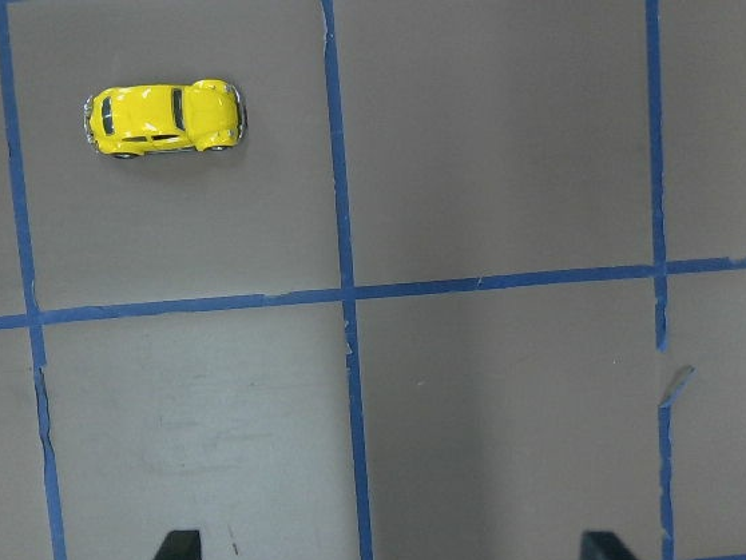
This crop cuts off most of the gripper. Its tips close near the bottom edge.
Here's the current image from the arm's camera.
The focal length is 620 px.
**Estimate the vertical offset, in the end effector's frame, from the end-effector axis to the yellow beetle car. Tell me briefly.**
6.5 in up relative to the gripper axis.

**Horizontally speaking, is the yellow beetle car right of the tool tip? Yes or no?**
No

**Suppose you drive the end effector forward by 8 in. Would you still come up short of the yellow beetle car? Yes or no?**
Yes

